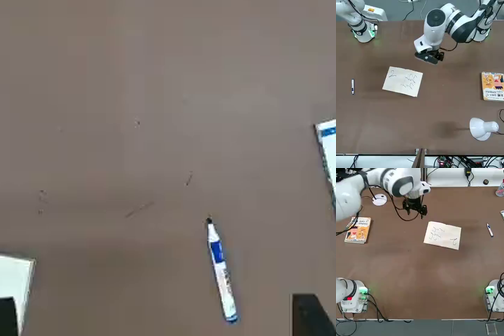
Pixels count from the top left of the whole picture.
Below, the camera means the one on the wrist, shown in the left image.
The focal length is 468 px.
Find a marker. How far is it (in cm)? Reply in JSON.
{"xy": [219, 270], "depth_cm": 59.9}
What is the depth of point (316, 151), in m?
0.614
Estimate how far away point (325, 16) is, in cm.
61.9
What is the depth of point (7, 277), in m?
0.599
